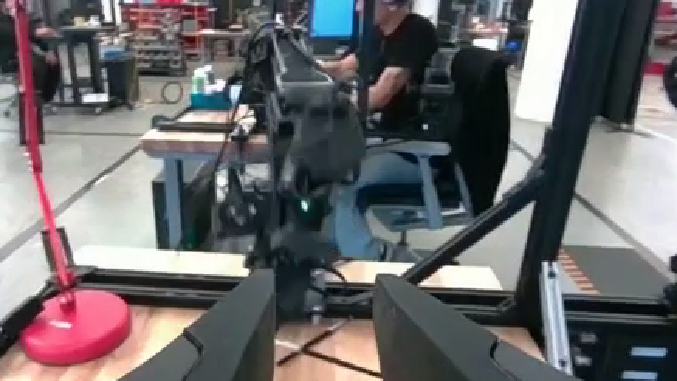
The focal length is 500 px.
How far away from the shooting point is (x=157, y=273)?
80.6 cm

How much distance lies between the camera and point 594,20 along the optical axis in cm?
61.7

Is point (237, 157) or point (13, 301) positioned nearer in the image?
point (237, 157)

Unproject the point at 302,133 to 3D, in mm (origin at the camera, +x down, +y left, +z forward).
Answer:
(-53, 35, 477)

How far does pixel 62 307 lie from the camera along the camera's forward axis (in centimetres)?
65.8

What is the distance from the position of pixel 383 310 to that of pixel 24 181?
429.8cm

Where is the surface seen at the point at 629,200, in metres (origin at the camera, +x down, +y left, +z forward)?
(0.078, -2.042, 3.776)

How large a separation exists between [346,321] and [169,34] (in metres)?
5.38

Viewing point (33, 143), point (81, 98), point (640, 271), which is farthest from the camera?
point (81, 98)

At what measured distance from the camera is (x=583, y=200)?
12.253 ft

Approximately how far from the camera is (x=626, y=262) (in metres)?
2.95

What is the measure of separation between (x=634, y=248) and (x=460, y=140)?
178.5 centimetres

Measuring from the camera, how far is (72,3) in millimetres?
4919

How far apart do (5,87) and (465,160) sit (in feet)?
19.33

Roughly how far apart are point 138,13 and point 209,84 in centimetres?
373.4

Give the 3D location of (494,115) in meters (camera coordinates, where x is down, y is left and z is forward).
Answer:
(-0.270, -0.559, 1.907)

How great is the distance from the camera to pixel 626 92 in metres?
5.58

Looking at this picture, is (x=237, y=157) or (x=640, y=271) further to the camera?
(x=640, y=271)

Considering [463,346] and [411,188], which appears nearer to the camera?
[463,346]

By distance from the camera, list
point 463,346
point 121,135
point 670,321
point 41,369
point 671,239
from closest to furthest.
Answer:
point 463,346, point 41,369, point 670,321, point 671,239, point 121,135

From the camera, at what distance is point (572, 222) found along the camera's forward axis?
338.3 centimetres

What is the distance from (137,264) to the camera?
840mm

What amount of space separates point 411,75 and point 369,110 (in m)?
0.20
